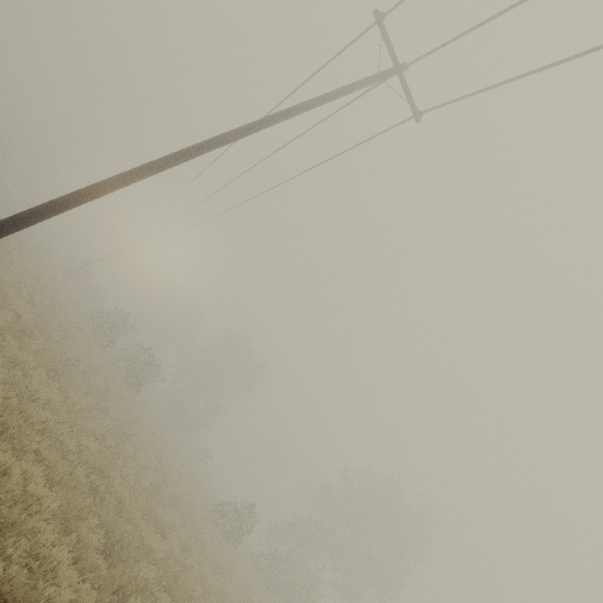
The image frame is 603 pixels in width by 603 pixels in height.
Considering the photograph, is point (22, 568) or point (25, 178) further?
point (25, 178)

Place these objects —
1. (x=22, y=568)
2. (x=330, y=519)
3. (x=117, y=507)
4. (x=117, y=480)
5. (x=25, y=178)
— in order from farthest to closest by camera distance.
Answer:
(x=25, y=178) > (x=330, y=519) > (x=117, y=480) > (x=117, y=507) > (x=22, y=568)

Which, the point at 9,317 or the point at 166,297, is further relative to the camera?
the point at 166,297

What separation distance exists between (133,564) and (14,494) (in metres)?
4.11

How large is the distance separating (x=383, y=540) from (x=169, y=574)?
26511 millimetres

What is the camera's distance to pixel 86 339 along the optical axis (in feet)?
79.7

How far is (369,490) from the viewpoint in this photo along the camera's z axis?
1365 inches

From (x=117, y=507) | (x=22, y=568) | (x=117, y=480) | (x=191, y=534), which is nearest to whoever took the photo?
(x=22, y=568)

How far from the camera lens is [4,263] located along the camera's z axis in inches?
655

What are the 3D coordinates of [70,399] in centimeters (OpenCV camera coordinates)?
(-722, 307, 1271)

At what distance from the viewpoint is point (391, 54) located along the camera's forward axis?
10120 millimetres

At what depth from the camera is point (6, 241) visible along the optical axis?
2106 cm

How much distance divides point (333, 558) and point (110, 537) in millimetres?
29213

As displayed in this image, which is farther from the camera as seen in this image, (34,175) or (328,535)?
(34,175)

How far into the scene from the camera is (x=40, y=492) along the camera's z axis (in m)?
6.69

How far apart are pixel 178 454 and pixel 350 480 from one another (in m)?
16.4

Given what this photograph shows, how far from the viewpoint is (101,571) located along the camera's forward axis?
6.98m

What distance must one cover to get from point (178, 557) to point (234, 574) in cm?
859

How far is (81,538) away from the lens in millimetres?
7838
